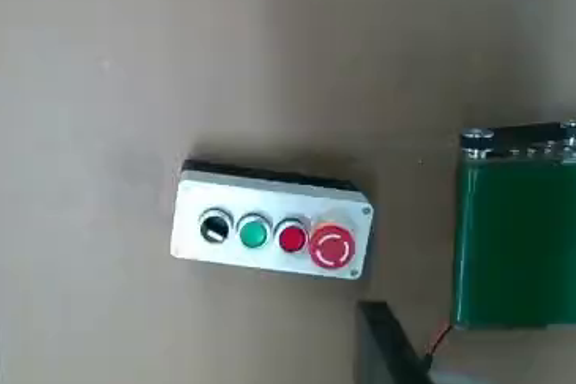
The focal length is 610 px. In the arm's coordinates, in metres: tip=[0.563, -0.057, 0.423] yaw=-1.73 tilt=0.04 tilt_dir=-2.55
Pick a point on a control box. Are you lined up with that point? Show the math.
Control box: pixel (273, 226)
Spot straight below the gripper: (198, 94)
Error right in the picture ≈ 0.064 m
Error up in the picture ≈ -0.105 m
Picture right, in the arm's axes = (cos(yaw), sin(yaw)) = (cos(-1.73), sin(-1.73)) = (-0.159, -0.987)
Picture up, in the arm's axes = (-sin(yaw), cos(yaw)) = (0.987, -0.159)
Move = error right * picture right + error up * picture up = 0.064 * (-0.159, -0.987) + (-0.105) * (0.987, -0.159) = (-0.114, -0.046) m
Target = tip + move = (0.563, -0.057) + (-0.114, -0.046) = (0.449, -0.103) m
Distance to move = sqrt((-0.114)^2 + (-0.046)^2) = 0.123 m
Lined up (within 0.02 m)? 0.123 >= 0.02, so no
